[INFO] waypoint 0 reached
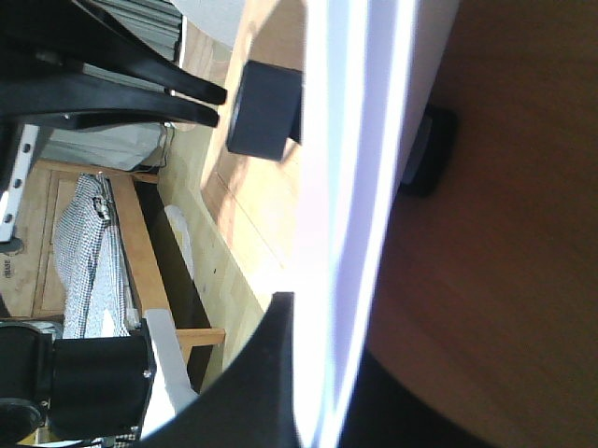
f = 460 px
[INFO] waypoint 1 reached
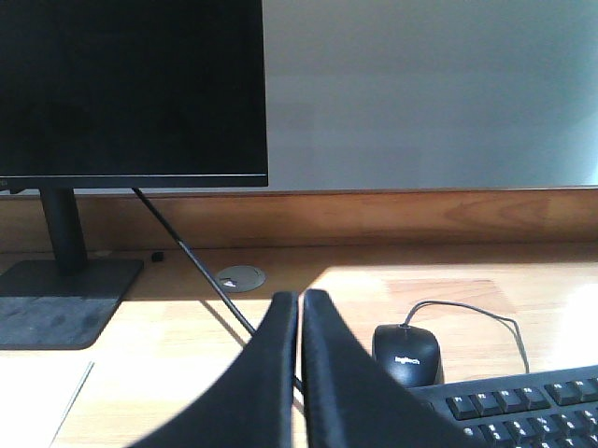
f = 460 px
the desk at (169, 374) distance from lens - 17.1 inches.
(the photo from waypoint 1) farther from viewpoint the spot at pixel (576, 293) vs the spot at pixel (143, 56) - The spot at pixel (576, 293).
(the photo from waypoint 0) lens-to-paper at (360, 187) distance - 2.5 inches.
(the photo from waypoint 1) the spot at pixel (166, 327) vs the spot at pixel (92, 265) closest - The spot at pixel (166, 327).
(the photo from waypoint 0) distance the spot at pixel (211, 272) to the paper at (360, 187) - 77.4 inches.
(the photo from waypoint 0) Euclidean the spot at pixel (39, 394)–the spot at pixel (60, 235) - 91.0 inches.
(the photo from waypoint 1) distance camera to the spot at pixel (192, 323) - 20.2 inches.
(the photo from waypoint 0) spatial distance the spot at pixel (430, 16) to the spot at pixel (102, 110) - 4.1 inches.
